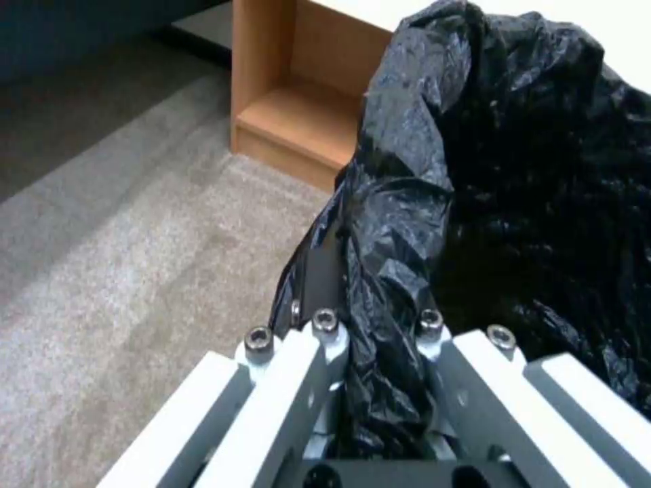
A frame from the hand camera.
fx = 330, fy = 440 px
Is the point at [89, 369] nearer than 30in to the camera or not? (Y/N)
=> Y.
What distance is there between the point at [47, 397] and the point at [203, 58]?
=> 34.7in.
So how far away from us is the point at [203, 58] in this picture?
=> 41.1in.
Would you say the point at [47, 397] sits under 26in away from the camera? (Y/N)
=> Y.
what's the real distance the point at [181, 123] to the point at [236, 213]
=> 11.3in.
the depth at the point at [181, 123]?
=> 30.9in.
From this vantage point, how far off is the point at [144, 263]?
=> 20.3in.
